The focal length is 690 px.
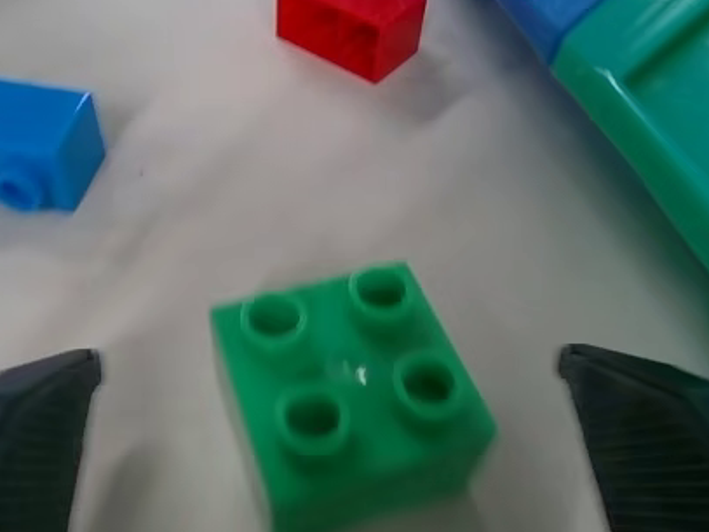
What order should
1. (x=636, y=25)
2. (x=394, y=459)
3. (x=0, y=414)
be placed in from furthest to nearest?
(x=636, y=25) > (x=394, y=459) > (x=0, y=414)

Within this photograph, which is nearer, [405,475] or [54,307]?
[405,475]

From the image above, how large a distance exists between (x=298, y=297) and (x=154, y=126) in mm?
83

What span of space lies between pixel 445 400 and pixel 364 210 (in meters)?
0.062

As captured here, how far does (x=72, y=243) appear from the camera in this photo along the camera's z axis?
138mm

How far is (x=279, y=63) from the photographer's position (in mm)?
188

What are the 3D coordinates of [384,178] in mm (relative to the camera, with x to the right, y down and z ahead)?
(6, -20, 159)

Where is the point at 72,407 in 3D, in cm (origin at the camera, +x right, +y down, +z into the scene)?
(-3.6, 1.8, 8.4)

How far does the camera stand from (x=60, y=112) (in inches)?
5.22

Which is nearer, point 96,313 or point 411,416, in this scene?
point 411,416

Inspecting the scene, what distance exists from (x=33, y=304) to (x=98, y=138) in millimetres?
40

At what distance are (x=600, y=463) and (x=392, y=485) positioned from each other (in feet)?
0.091

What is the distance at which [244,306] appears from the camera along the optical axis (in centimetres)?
10.0

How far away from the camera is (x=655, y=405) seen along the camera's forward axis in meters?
0.080

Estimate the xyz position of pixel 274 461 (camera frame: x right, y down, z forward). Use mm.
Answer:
(-11, 26, 88)

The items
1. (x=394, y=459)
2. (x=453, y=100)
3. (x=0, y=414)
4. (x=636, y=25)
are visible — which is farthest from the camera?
(x=453, y=100)

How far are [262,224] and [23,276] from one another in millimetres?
50

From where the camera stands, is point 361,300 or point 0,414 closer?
point 0,414

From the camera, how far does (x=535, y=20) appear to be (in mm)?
140

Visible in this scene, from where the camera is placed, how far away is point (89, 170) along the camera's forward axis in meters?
0.145

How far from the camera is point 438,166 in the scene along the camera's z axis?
0.163 m

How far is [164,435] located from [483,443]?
0.172ft

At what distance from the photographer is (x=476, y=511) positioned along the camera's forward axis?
0.353 ft
